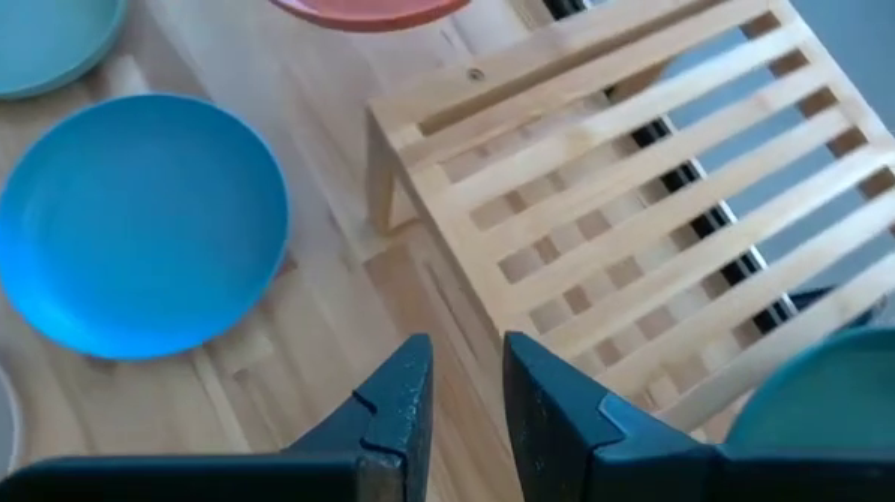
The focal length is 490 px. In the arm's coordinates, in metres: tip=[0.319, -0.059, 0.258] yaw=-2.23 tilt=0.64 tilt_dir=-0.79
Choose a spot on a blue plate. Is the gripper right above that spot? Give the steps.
Blue plate: at (140, 231)
Where the gripper would land: (406, 391)
Error right in the picture ≈ -0.203 m
Error up in the picture ≈ 0.116 m
Picture right, in the arm's axes = (cos(yaw), sin(yaw)) = (cos(-2.23), sin(-2.23)) = (-0.612, -0.790)
Picture up, in the arm's axes = (-sin(yaw), cos(yaw)) = (0.790, -0.612)
Move = error right × picture right + error up × picture up = -0.203 × (-0.612, -0.790) + 0.116 × (0.790, -0.612) = (0.216, 0.089) m
Goal = tip + move = (0.319, -0.059) + (0.216, 0.089) = (0.535, 0.030) m
Distance to move = √(0.216² + 0.089²) = 0.234 m
Lined up (within 0.02 m)? 0.234 ≥ 0.02, so no
